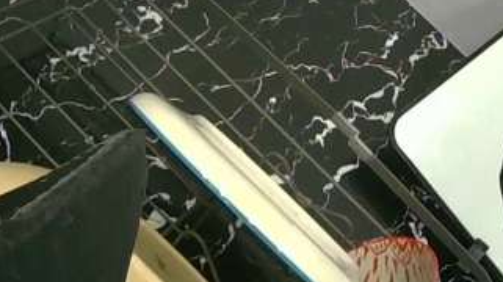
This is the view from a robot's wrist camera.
**Question:** Is the dish rack located at (24, 41) less or more of a hazard to an arm working on the left side of the view than to one on the right?
**Answer:** more

**Question:** Pushing the red-white patterned bowl located at (400, 267) from its left side in the image, would it travel toward the middle or the edge of the photo?
**Answer:** the edge

**Question:** If I pad the canvas so the dish rack located at (24, 41) ends up centred, which side needs no padding, left or right?
**Answer:** right

